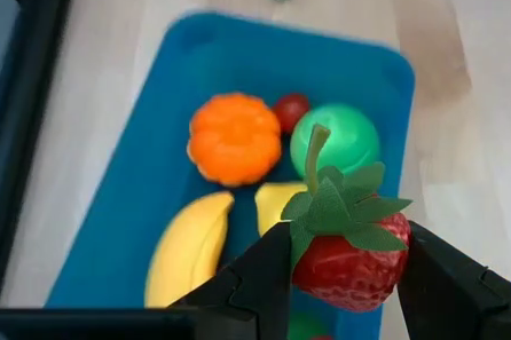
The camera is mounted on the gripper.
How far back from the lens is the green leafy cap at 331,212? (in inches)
About 3.4 inches.
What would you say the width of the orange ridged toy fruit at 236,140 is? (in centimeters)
It measures about 4.9 centimeters.
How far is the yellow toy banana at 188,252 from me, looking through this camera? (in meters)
It's 0.178 meters away.
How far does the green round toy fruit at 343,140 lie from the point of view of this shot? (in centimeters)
Maybe 18.8 centimeters.
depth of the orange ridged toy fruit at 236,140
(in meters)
It's 0.195 meters away.
